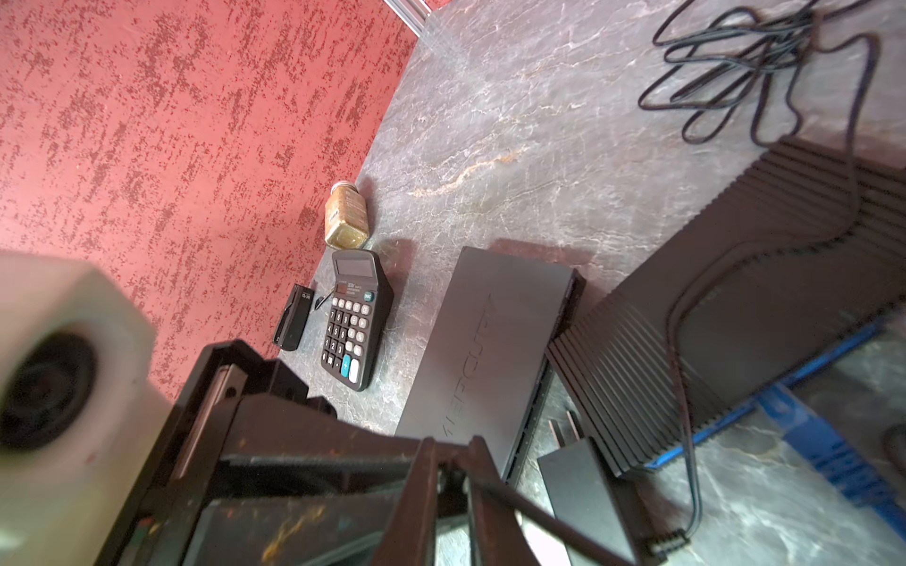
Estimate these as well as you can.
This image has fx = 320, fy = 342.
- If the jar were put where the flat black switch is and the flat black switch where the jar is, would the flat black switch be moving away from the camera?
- Yes
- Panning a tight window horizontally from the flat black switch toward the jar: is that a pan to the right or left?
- Left
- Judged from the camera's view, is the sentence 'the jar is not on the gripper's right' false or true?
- True
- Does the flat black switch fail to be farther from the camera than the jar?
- Yes
